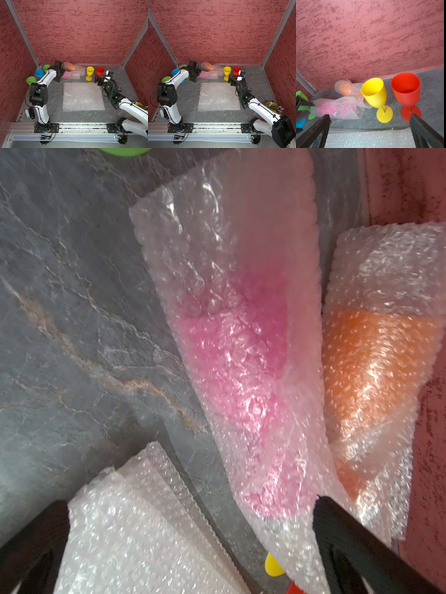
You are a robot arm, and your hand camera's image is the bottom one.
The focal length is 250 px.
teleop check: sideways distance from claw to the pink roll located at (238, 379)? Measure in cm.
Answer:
3 centimeters right, more or less.
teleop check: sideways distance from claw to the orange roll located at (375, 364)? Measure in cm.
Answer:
15 centimeters right, more or less.
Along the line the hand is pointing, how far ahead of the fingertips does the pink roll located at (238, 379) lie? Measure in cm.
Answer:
The pink roll located at (238, 379) is 6 centimeters ahead.
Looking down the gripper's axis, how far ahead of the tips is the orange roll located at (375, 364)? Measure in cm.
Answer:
Something like 12 centimeters.
